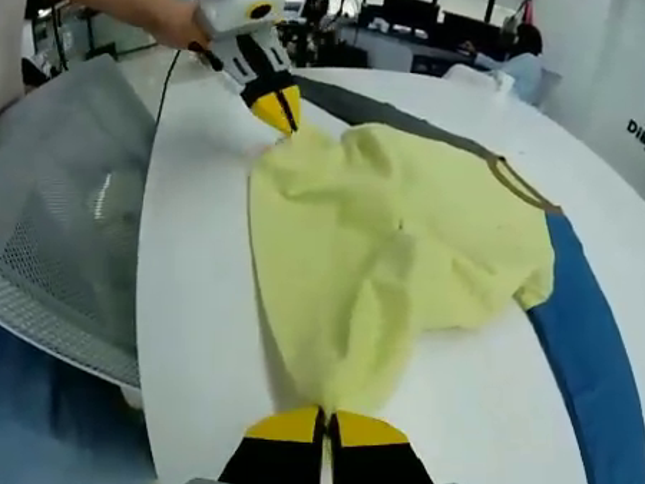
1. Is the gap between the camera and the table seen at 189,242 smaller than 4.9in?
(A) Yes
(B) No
B
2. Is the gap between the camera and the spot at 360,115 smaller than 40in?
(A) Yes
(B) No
A
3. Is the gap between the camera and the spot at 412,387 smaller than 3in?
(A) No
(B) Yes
A
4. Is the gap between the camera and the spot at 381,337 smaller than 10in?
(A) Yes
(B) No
A
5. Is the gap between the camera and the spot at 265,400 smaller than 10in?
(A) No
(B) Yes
B
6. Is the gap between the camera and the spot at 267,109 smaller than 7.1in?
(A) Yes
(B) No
B
